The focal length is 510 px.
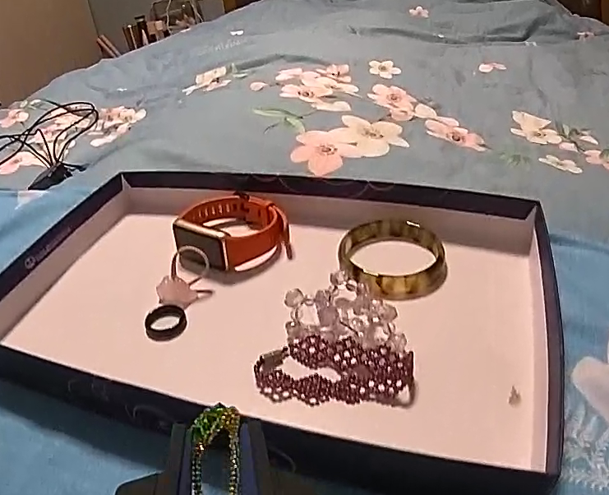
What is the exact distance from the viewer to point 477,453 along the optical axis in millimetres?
184

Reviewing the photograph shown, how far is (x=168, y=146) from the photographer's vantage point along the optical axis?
2.027 feet

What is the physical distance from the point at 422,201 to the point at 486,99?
63.4 centimetres

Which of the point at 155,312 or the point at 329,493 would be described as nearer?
the point at 329,493

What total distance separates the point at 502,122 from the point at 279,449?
730 millimetres

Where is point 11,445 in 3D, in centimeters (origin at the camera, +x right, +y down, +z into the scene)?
(-13.7, 9.2, 19.6)

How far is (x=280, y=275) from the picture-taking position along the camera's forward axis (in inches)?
11.45

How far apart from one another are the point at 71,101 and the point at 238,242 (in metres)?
1.023

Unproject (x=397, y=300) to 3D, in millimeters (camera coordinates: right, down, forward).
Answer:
(50, 27, 264)

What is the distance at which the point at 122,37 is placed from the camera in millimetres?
2689

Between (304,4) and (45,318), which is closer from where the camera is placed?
(45,318)

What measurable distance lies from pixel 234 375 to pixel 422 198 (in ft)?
0.525

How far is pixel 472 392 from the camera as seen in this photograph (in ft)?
0.690

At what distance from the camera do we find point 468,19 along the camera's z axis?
1.460 m

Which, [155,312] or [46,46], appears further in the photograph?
[46,46]

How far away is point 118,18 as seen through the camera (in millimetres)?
2616

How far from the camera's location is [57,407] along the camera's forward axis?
0.215 m
